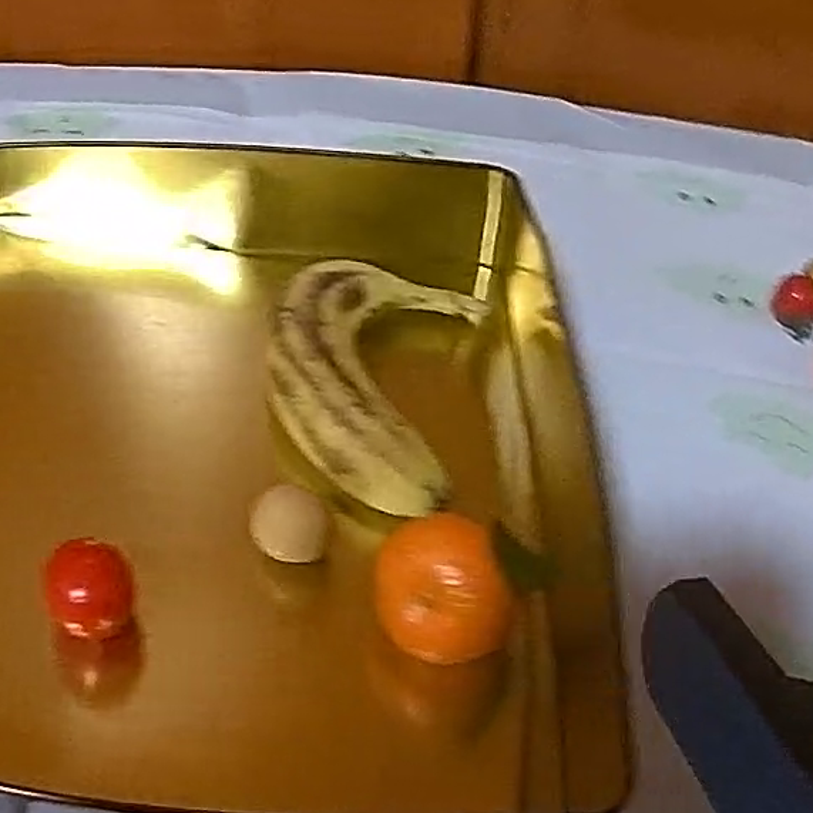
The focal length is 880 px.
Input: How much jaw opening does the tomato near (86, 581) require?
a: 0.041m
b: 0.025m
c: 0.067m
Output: b
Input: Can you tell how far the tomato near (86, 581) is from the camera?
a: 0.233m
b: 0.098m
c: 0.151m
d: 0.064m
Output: a
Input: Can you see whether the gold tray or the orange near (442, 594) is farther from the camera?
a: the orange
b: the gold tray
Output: b
